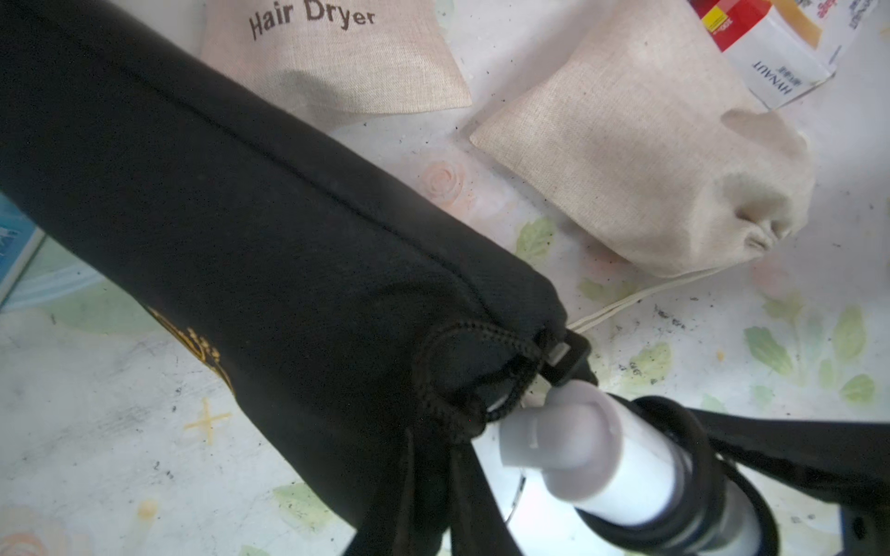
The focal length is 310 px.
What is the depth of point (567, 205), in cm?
23.9
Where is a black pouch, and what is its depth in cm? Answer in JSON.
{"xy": [257, 238], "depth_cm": 10.4}
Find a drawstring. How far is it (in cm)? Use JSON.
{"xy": [465, 420], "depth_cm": 8.4}
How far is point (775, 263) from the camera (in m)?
0.285
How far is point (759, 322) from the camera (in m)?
0.276
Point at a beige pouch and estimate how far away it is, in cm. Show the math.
Location: (644, 140)
Edges: (569, 60), (749, 259)
Apparent size = √((749 - 569)² + (259 - 60)²) = 268 px
True size ≈ 17.6 cm
Distance = focal length · true size / apparent size = 310 · 17.6 / 268 = 20.4 cm
